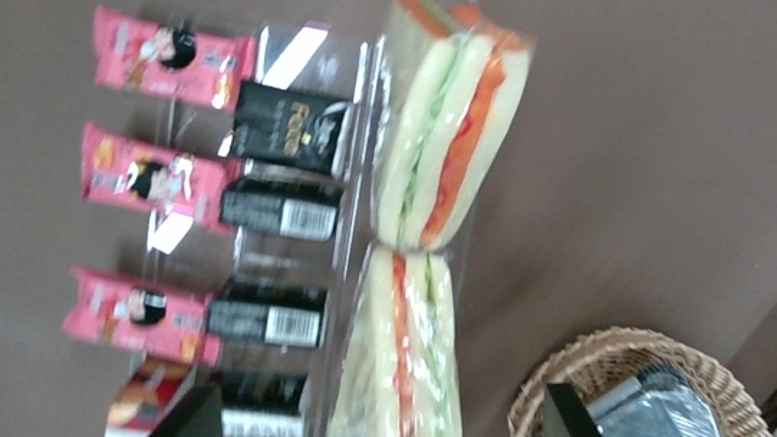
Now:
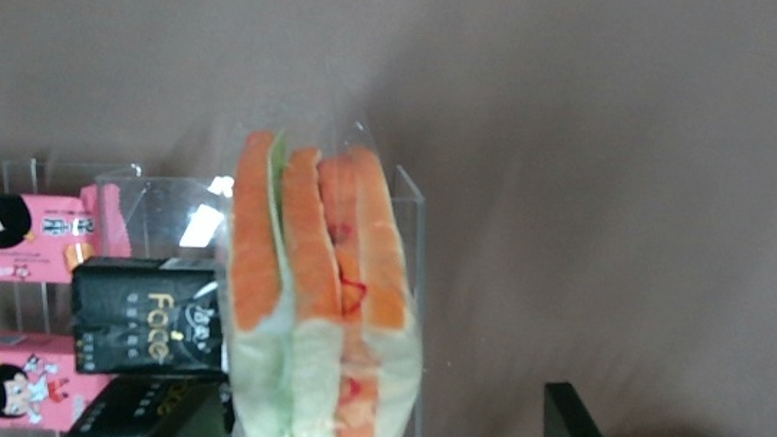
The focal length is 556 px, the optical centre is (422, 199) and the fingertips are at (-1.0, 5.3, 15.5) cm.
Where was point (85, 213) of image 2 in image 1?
[235, 53]
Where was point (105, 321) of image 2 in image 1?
[258, 118]
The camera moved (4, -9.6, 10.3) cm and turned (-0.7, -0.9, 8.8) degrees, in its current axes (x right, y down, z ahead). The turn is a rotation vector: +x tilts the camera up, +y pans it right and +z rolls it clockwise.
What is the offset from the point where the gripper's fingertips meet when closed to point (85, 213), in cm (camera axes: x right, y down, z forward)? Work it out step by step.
In image 1: (235, 53)
Lens distortion: small
Corrected for the turn = (235, 53) rotated by (0.7, 0.9, -8.8) degrees = (224, 76)
Disparity in x = 224 - 85 = 139 px
Pixels from centre = 224 - 422 = -198 px
Depth = (focal length * move right - pixels from centre * move ahead) / disparity = (556 * 4 - (-198) * 10.3) / 139 = (2224 - (-2039.4)) / 139 = 4263.4 / 139 = 30.7 cm
Right of the camera ≈ -18.9 cm
Down from the camera ≈ 0.8 cm
From the fingertips = (right, down, depth) - fingertips = (-18.9, 0.8, 30.7) - (-1.0, 5.3, 15.5) = (-17.9, -4.5, 15.2) cm
If I closed now, would that point be between the fingertips? no
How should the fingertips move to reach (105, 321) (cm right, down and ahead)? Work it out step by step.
In image 1: (258, 118)
Lens distortion: small
Corrected for the turn = (258, 118) rotated by (0.7, 0.9, -8.8) degrees = (256, 137)
Disparity in y = 137 - 321 = -184 px
Pixels from centre = 137 - 199 = -62 px
Depth = (focal length * move down - pixels from centre * move ahead) / disparity = (556 * (-9.6) - (-62) * 10.3) / (-184) = (-5337.6 - (-638.6)) / (-184) = -4699 / (-184) = 25.5 cm
Right of the camera ≈ -14.7 cm
Down from the camera ≈ 5.7 cm
From the fingertips = (right, down, depth) - fingertips = (-14.7, 5.7, 25.5) - (-1.0, 5.3, 15.5) = (-13.7, 0.4, 10.0) cm
If I closed now, would that point be between the fingertips? no
